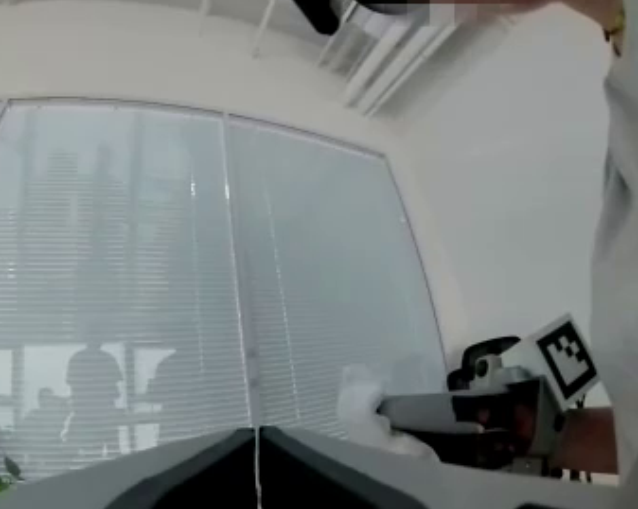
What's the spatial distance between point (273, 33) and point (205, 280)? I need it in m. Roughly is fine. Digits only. 2.18
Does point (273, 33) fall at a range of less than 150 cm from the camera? no
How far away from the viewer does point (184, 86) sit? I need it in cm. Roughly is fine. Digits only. 136
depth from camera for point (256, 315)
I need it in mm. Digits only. 1052
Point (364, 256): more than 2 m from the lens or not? no
